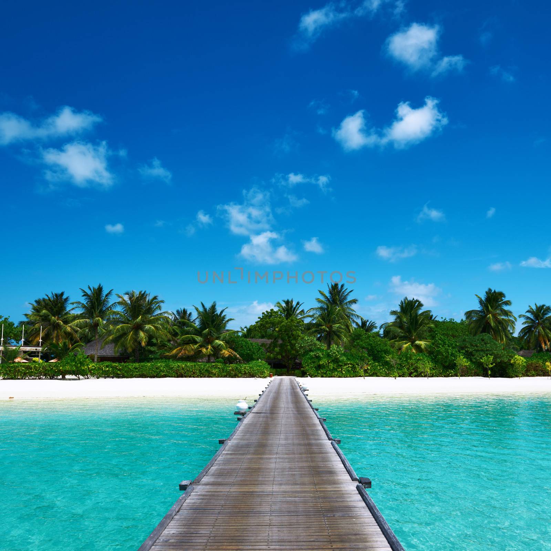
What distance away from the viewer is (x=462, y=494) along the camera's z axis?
791 centimetres

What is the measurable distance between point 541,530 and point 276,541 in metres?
4.95

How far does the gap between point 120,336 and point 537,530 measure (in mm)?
34139

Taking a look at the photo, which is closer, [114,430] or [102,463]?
[102,463]

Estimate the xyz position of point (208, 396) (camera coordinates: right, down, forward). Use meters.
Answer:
(-3.94, 7.11, 23.19)

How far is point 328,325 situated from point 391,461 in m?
27.0

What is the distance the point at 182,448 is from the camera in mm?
11312

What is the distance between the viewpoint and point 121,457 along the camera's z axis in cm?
1048

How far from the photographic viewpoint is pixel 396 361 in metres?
31.8

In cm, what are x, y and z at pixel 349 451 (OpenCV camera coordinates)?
(202, 483, 1084)

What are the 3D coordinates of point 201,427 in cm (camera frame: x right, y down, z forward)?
(-265, 545, 1420)

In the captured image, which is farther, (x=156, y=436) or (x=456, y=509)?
(x=156, y=436)

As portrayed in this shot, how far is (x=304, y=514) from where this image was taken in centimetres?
521

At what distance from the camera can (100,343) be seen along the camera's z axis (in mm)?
42281

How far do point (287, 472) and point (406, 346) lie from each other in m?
32.4

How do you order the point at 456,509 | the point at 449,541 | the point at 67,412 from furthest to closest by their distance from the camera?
1. the point at 67,412
2. the point at 456,509
3. the point at 449,541

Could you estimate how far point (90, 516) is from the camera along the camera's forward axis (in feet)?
22.9

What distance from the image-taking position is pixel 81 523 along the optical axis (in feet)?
22.0

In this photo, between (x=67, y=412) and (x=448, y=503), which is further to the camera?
(x=67, y=412)

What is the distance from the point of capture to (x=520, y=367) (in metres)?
33.4

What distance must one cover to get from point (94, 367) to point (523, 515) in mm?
26611

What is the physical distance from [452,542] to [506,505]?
213 cm

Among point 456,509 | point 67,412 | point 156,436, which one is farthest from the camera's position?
point 67,412
